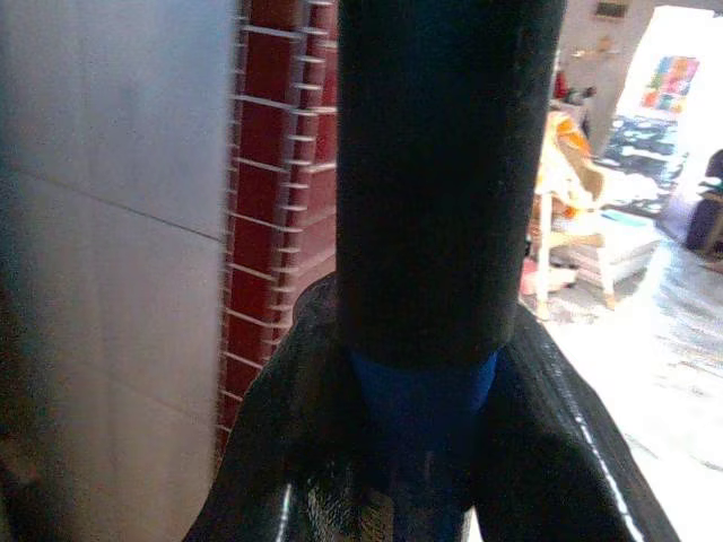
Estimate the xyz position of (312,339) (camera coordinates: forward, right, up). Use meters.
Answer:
(0.066, -0.007, -0.011)

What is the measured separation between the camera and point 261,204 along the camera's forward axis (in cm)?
38.7

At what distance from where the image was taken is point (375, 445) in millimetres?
65

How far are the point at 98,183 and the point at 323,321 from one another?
49.1 centimetres

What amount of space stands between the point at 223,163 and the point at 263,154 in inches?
1.89

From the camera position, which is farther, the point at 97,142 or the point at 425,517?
the point at 97,142

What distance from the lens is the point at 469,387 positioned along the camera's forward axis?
60mm

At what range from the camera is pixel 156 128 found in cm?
41.5

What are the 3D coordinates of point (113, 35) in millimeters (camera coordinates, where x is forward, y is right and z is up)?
(403, -218, 203)

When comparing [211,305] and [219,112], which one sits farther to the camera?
[211,305]

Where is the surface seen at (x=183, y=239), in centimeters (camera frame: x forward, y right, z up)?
(44.6, -17.2, 2.5)

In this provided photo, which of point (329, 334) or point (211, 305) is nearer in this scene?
point (329, 334)

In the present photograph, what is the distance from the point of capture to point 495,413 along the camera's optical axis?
6.3 centimetres

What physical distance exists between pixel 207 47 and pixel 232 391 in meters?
0.327

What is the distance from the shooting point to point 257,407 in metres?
0.060

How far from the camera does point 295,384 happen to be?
0.197 ft

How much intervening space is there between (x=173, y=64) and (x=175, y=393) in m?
0.355

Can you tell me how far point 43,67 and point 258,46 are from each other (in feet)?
0.854

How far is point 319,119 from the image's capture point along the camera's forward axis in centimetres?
35.0

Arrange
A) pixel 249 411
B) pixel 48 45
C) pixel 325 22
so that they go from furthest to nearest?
1. pixel 48 45
2. pixel 325 22
3. pixel 249 411

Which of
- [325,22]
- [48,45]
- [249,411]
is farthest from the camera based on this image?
[48,45]

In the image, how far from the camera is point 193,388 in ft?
1.682

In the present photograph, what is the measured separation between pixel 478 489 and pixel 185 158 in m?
0.408
